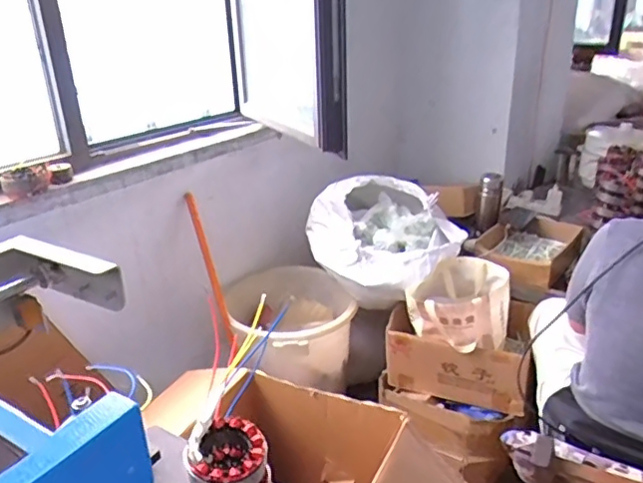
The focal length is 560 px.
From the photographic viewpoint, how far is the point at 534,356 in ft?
4.161

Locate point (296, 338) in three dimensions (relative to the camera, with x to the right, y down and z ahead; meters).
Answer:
(-0.065, 0.255, 1.474)

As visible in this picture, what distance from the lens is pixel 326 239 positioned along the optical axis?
1604 millimetres

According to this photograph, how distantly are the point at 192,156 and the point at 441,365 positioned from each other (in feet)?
2.857

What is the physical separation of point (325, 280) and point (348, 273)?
0.240m

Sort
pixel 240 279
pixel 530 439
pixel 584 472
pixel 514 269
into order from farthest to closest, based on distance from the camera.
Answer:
pixel 240 279 > pixel 514 269 > pixel 530 439 > pixel 584 472

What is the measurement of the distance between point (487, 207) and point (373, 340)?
56.1cm

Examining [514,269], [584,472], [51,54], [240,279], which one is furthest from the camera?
[240,279]

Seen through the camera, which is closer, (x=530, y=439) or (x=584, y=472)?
(x=584, y=472)

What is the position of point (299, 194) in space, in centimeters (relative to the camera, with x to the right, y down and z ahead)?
(-7.4, -16.0, 189.5)

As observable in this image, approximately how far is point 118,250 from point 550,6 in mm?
1759

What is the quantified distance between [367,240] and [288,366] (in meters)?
0.421

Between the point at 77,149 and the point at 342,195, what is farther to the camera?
the point at 342,195

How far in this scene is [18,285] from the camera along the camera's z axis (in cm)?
53.7

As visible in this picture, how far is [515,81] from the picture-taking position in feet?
7.012

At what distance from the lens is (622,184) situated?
1466 mm

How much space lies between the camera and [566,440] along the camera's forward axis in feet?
3.317

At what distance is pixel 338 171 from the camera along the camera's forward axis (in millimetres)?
1909

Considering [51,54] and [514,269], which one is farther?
[514,269]

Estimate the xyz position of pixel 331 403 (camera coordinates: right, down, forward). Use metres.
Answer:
(0.022, 0.356, 1.237)

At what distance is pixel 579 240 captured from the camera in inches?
64.72

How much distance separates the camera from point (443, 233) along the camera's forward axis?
61.67 inches

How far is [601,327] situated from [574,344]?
233 mm
